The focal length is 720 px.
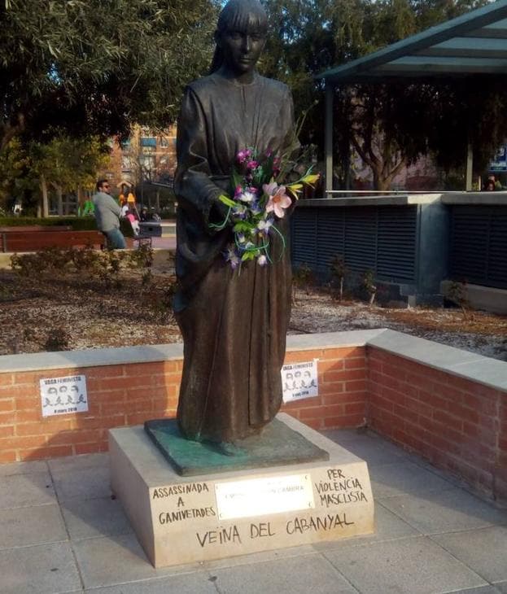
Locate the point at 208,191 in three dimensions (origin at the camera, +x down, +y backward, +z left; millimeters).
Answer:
(-471, -3240, 200)

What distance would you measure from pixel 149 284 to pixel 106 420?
22.2ft

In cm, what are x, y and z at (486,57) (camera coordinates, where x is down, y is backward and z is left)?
(-491, -1486, -477)

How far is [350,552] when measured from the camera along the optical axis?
344 cm

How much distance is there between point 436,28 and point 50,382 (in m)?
10.5

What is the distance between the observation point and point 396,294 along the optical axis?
10648mm

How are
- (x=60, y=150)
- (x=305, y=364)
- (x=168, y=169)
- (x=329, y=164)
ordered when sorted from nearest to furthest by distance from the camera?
(x=305, y=364), (x=329, y=164), (x=60, y=150), (x=168, y=169)

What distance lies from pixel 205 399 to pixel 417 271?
736 centimetres

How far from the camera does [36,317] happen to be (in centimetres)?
924

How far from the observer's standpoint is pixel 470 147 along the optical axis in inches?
731

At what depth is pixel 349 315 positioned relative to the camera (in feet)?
31.6

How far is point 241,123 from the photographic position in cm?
344

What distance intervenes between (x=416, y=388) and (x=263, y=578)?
192 centimetres

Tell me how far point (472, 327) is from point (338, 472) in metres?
5.63

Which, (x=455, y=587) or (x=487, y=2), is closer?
(x=455, y=587)

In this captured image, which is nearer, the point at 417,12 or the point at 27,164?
the point at 417,12

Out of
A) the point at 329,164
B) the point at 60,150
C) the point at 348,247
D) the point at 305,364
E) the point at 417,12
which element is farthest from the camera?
the point at 60,150

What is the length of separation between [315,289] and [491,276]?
3.40 metres

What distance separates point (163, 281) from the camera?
1220 cm

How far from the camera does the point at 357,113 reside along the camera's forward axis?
22.2m

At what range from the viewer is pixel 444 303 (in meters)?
10.5

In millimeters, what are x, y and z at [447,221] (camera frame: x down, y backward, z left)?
(-1097, -10562, -2823)

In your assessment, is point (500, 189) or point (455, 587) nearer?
point (455, 587)
